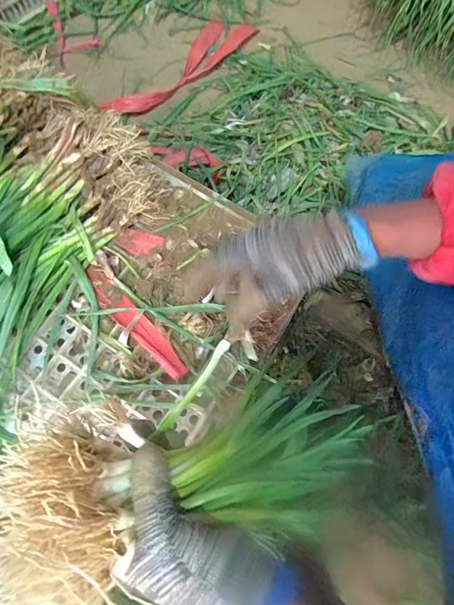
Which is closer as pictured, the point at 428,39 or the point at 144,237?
the point at 144,237

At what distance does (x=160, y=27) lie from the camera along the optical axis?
1.041 meters

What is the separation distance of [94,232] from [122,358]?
17.0 centimetres

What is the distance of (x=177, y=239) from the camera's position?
0.502 metres

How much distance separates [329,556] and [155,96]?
113.8cm

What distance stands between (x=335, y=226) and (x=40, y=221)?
37.2cm

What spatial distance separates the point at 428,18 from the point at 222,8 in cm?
55.3

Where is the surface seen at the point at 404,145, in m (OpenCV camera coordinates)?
(0.399, -0.354, 0.815)

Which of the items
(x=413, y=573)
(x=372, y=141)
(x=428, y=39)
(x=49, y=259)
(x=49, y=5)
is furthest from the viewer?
(x=49, y=5)

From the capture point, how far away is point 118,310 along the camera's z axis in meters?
0.470

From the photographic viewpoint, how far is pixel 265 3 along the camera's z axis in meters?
1.060

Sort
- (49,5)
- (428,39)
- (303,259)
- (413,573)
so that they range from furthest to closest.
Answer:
(49,5) > (428,39) > (413,573) > (303,259)

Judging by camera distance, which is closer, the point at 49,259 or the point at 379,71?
the point at 49,259

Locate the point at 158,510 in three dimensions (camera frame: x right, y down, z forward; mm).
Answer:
(-41, 125, 217)

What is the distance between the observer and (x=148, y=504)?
0.218 metres

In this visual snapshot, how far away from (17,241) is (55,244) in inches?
1.69

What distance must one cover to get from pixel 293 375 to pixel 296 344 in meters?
0.065

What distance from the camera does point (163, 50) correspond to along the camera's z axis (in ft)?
3.321

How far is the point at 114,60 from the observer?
101.7 centimetres

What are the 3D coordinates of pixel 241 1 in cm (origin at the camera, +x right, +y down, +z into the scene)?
(4.2, -87.5, 105.4)

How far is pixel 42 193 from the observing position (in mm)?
470

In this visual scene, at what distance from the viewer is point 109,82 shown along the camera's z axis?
1.023 metres

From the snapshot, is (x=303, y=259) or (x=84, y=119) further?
(x=84, y=119)
